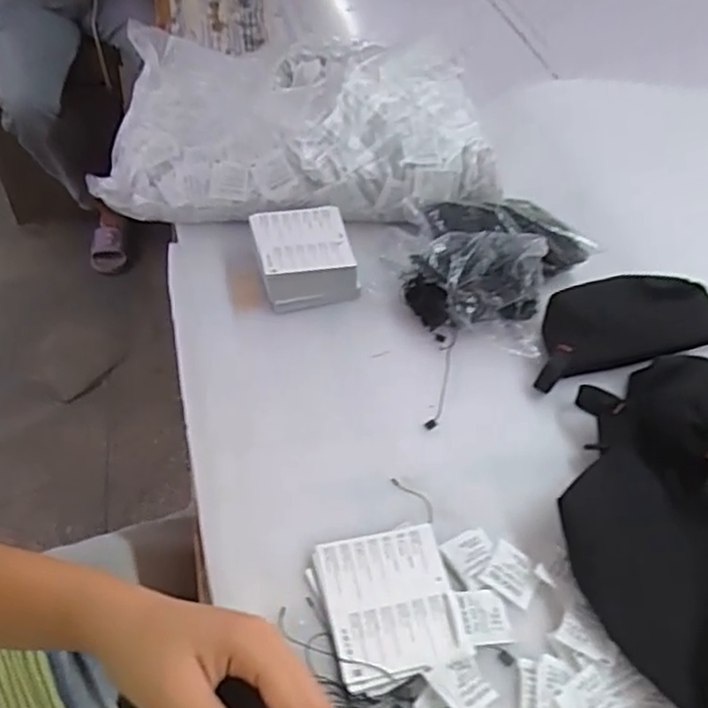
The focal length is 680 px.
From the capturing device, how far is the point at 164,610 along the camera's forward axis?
0.34 m

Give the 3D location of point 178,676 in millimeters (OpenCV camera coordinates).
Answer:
(-79, 145, 307)

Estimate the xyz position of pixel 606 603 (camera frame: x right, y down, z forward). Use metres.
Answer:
(0.178, 0.175, 0.480)

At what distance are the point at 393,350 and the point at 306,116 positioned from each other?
29.0cm

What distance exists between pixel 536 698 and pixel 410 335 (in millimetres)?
342

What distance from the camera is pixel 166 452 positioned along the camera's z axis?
149.0 cm

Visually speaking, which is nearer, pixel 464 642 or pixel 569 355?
pixel 464 642

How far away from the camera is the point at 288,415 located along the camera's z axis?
616 millimetres

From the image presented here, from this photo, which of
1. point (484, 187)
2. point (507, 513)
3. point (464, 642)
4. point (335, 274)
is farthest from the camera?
point (484, 187)

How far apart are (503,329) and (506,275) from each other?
53 mm

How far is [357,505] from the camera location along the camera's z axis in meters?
0.56

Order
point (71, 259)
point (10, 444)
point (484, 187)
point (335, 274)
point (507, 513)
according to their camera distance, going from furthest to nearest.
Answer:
point (71, 259), point (10, 444), point (484, 187), point (335, 274), point (507, 513)

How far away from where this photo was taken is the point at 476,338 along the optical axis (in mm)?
658

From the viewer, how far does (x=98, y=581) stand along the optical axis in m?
0.36

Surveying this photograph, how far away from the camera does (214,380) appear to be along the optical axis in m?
0.64

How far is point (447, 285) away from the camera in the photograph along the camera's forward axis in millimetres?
640

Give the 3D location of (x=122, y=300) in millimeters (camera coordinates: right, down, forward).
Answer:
(-584, -135, 1721)

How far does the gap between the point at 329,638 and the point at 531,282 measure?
38.1 centimetres

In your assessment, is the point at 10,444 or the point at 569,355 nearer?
the point at 569,355

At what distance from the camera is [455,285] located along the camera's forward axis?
2.095 feet

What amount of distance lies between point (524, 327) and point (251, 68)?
466mm

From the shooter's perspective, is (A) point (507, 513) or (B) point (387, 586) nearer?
(B) point (387, 586)

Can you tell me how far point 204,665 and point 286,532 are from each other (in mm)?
254
